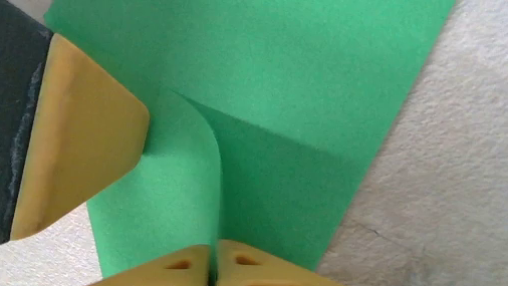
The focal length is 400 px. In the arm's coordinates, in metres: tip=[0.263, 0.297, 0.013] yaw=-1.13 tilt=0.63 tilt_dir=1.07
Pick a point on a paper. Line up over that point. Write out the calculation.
Paper: pixel (280, 7)
Where the gripper would land: (217, 259)
Gap right in the picture ≈ 0.017 m
Gap up in the picture ≈ 0.059 m
Picture right, in the arm's axes = (cos(yaw), sin(yaw)) = (cos(-1.13), sin(-1.13)) = (0.427, -0.904)
Picture up, in the arm's axes = (-sin(yaw), cos(yaw)) = (0.904, 0.427)
Move = gap right · picture right + gap up · picture up = 0.017 · (0.427, -0.904) + 0.059 · (0.904, 0.427) = (0.061, 0.010) m
Goal = tip + move = (0.263, 0.297) + (0.061, 0.010) = (0.324, 0.307) m
Distance to move = √(0.061² + 0.010²) = 0.062 m
Already lined up (within 0.02 m)? 0.062 ≥ 0.02, so no
